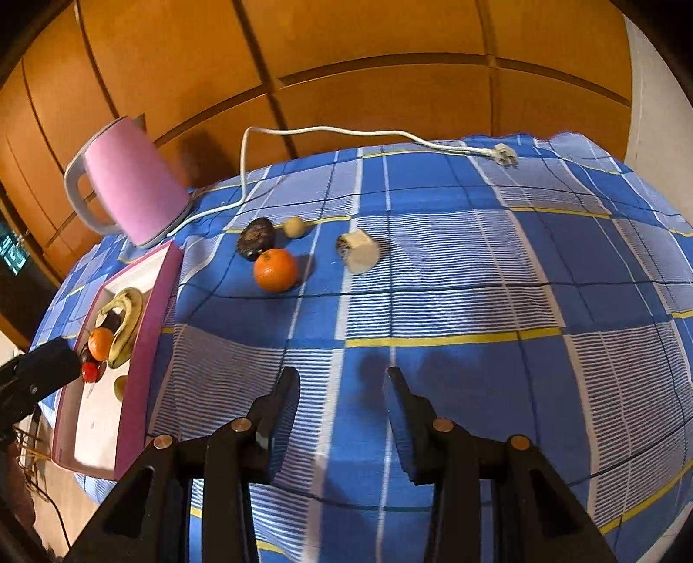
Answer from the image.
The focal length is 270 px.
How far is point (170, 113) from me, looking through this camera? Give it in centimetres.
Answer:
The camera is 37.9cm from point (170, 113).
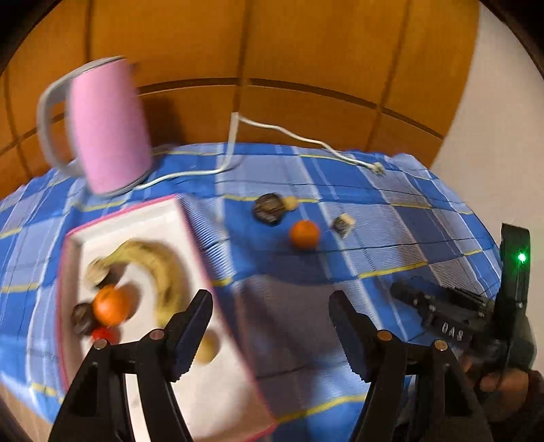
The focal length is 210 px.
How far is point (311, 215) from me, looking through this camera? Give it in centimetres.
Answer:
The camera is 32.7cm from point (311, 215).
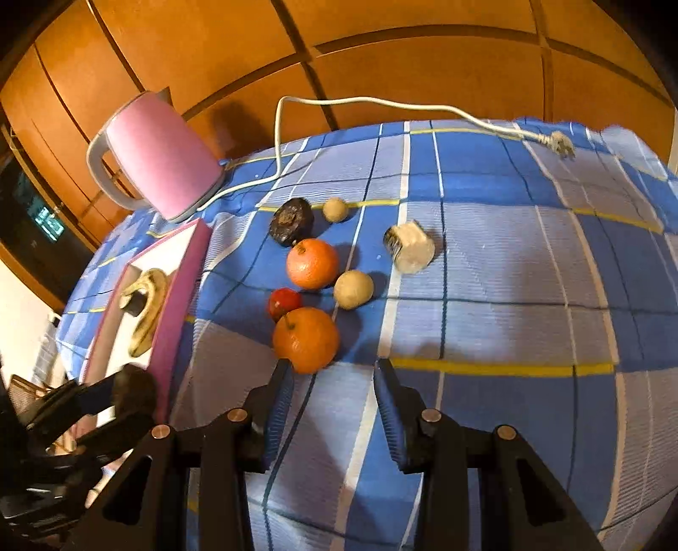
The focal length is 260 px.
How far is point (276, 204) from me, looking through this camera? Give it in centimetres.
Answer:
The camera is 28.7cm from point (276, 204).
